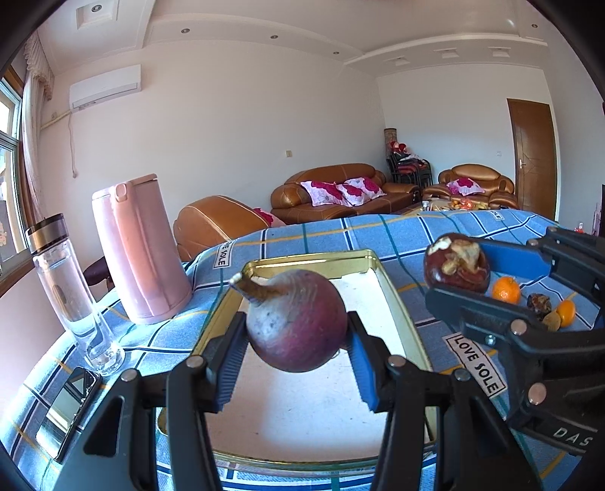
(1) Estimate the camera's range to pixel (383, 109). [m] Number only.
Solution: 3.712
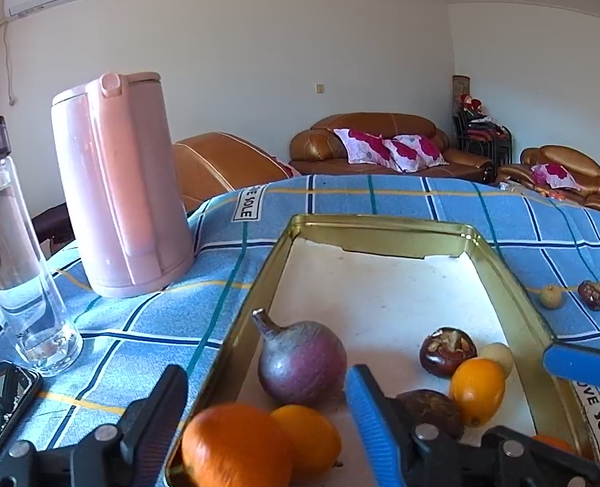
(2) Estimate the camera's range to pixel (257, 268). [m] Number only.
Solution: 0.324
